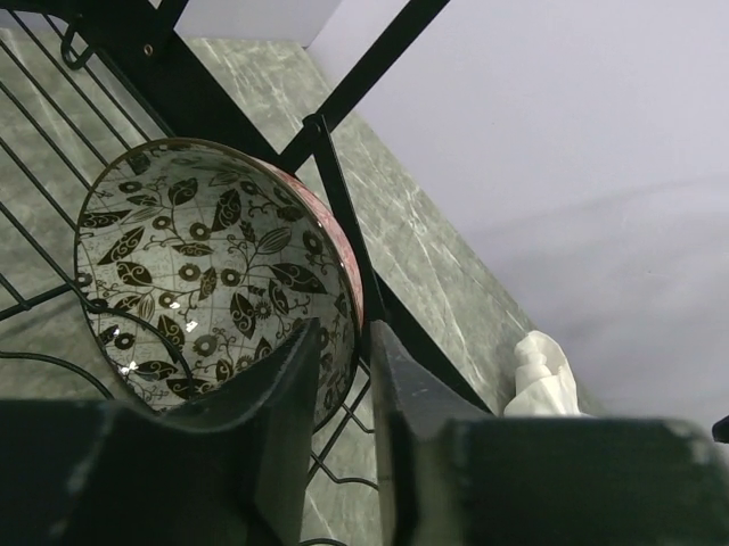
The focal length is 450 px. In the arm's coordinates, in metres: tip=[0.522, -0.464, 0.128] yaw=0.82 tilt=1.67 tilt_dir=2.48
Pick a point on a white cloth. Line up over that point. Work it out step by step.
White cloth: pixel (542, 378)
Going straight down, the gripper lands at: (345, 328)
Offset right in the picture ≈ 0.247 m
Offset up in the picture ≈ 0.120 m (measured parallel to the ground, though from here the point appears below the landing spot)
Picture right, in the arm's axes = (cos(yaw), sin(yaw)) = (cos(0.82), sin(0.82)) = (0.682, 0.731)
Picture up, in the arm's axes = (-sin(yaw), cos(yaw)) = (-0.731, 0.682)
Move = offset right × picture right + offset up × picture up = 0.247 × (0.682, 0.731) + 0.120 × (-0.731, 0.682) = (0.081, 0.262) m
Target = tip + move = (0.522, -0.464) + (0.081, 0.262) = (0.603, -0.202) m
Length of the move = √(0.081² + 0.262²) = 0.274 m
Lined up already (within 0.02 m)? 0.274 ≥ 0.02, so no
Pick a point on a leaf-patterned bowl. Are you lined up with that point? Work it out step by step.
Leaf-patterned bowl: pixel (201, 241)
Going straight down, the gripper lands at: (345, 328)
Offset right in the picture ≈ -0.047 m
Offset up in the picture ≈ 0.050 m
Picture right, in the arm's axes = (cos(yaw), sin(yaw)) = (cos(0.82), sin(0.82)) = (0.682, 0.731)
Picture up, in the arm's axes = (-sin(yaw), cos(yaw)) = (-0.731, 0.682)
Move = offset right × picture right + offset up × picture up = -0.047 × (0.682, 0.731) + 0.050 × (-0.731, 0.682) = (-0.069, 0.000) m
Target = tip + move = (0.522, -0.464) + (-0.069, 0.000) = (0.453, -0.464) m
Length of the move = √((-0.069)² + 0.000²) = 0.069 m
Lined up (within 0.02 m)? 0.069 ≥ 0.02, so no
